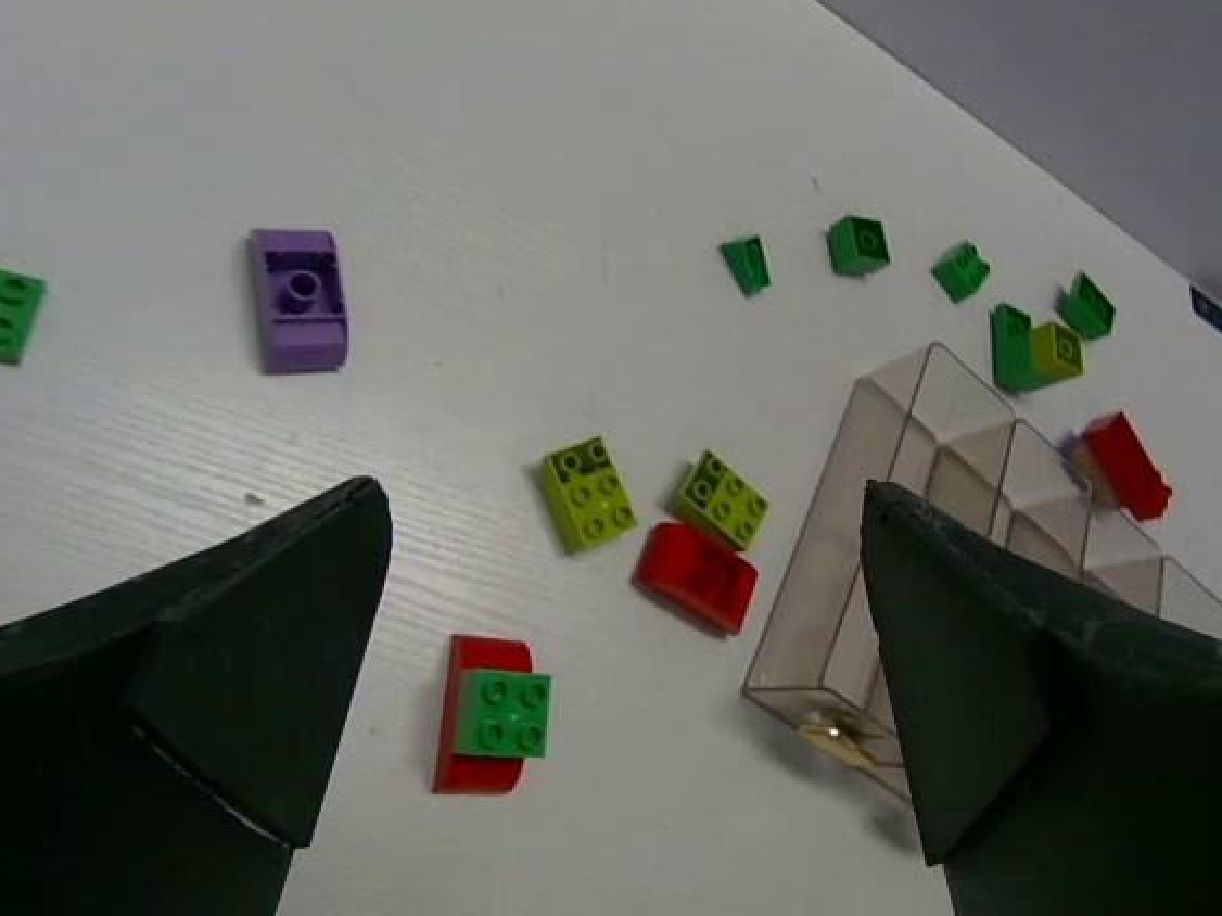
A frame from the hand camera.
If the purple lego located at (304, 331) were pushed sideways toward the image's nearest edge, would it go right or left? Left
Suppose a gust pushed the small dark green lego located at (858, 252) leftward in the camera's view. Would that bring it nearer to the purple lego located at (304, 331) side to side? Yes
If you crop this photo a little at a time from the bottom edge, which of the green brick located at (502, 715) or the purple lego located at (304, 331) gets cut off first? The green brick
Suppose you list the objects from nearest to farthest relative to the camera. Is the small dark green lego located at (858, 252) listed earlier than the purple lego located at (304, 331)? No
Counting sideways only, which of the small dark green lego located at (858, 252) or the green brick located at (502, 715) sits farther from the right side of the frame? The green brick
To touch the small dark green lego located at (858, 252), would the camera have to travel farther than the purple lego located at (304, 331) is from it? Yes
